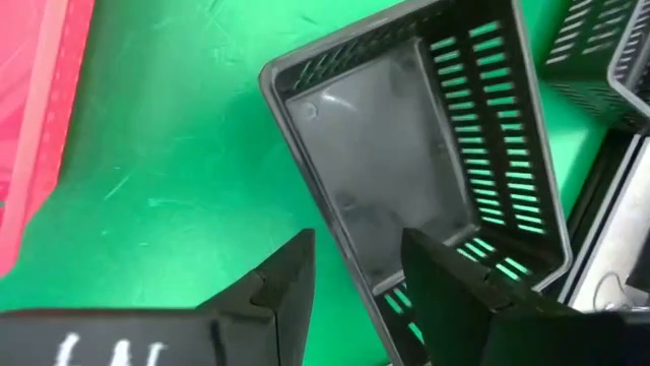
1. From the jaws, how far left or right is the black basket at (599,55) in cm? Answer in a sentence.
The horizontal offset in the image from the tool tip to the black basket at (599,55) is 12.8 centimeters to the right.
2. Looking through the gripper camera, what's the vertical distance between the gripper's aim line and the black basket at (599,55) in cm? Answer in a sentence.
In the gripper's own frame, the black basket at (599,55)'s up/down displacement from the approach line is 5.9 centimeters up.
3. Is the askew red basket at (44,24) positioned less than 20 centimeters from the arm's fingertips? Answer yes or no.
yes
